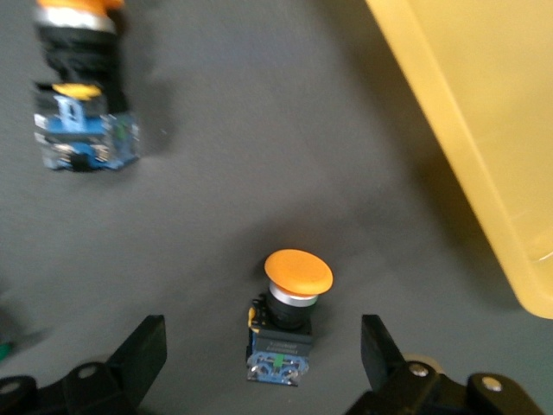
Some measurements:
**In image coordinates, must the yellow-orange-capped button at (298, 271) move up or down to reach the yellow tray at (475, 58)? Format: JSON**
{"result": "up"}

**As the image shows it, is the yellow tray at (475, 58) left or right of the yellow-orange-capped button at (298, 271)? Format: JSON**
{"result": "right"}

